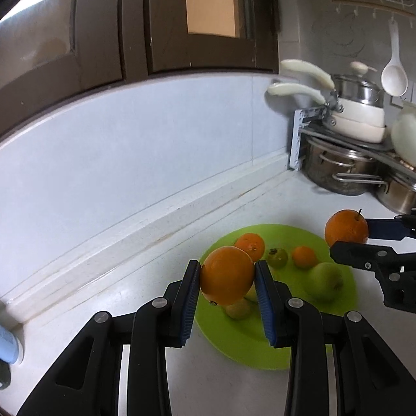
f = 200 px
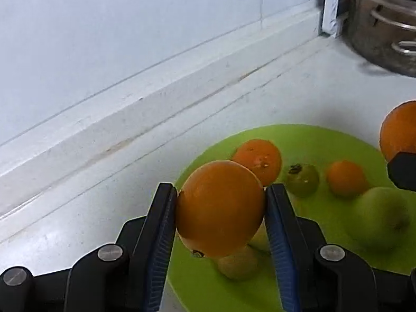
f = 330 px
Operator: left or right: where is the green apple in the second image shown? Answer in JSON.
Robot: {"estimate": "right"}
